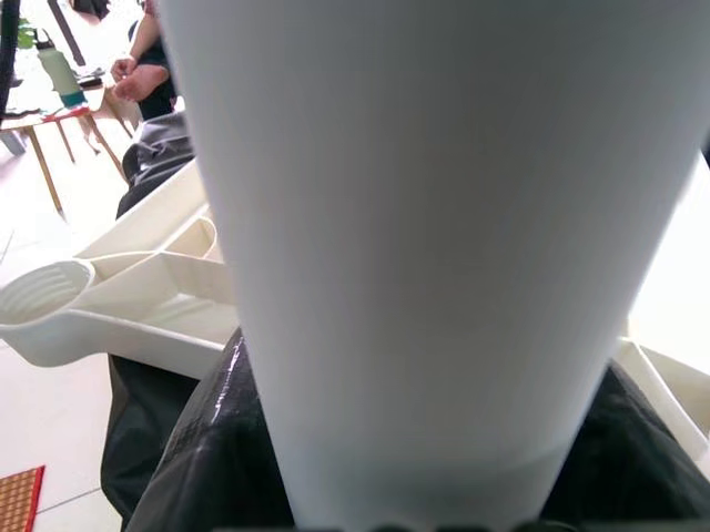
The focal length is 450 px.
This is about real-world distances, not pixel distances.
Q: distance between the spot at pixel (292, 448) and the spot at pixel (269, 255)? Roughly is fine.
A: 27 mm
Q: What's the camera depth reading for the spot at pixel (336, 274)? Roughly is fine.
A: 49 mm
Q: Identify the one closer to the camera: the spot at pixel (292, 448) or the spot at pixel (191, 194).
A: the spot at pixel (292, 448)
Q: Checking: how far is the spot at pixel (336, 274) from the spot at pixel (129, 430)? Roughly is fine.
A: 213 mm
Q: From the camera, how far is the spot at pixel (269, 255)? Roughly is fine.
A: 51 mm
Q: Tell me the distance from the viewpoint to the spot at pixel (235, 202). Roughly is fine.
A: 50 mm
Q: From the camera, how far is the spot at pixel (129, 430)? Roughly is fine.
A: 214 mm
